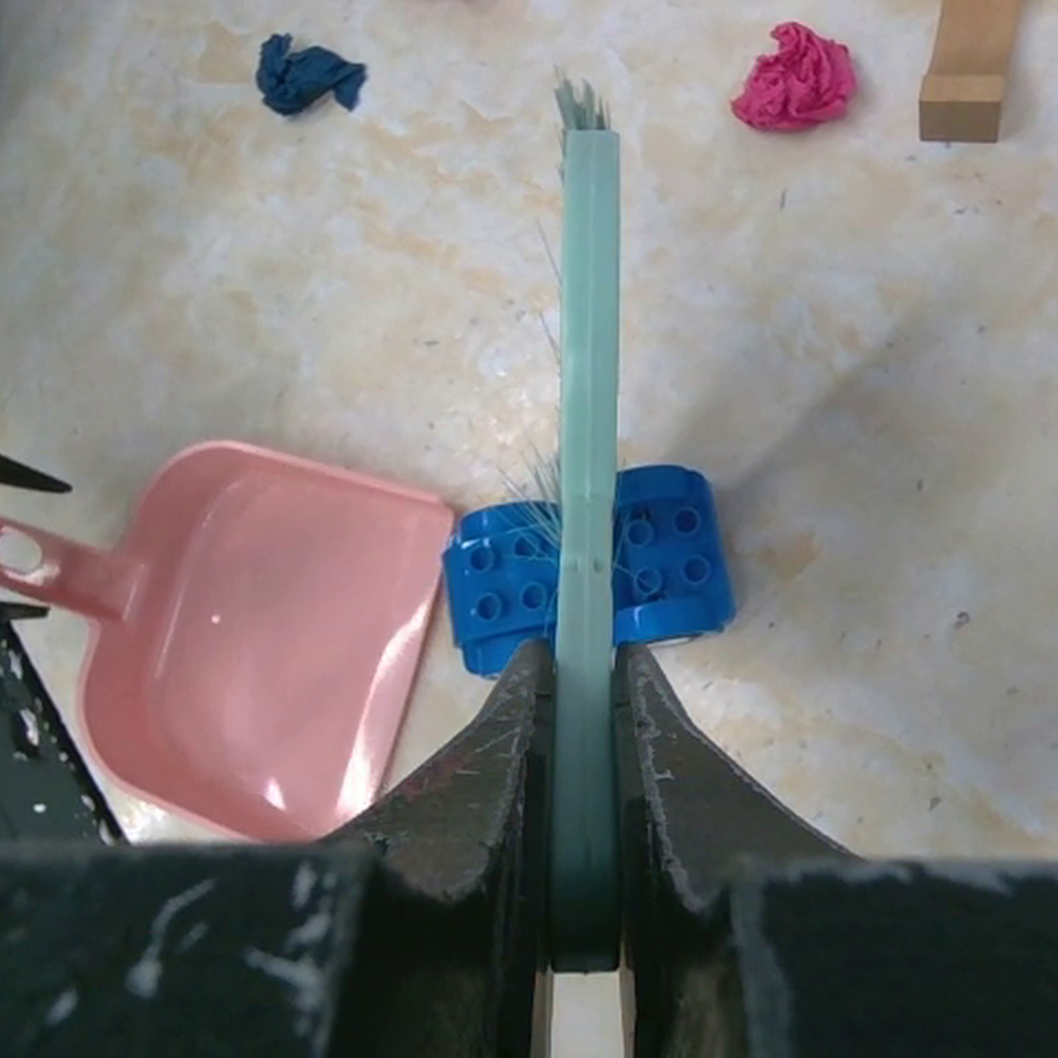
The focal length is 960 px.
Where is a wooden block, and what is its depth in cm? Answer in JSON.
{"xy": [964, 82], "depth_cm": 29.5}
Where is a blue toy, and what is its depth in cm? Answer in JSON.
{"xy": [673, 596], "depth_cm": 30.5}
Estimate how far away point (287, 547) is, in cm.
38.2
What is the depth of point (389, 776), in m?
0.354
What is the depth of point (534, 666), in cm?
13.3
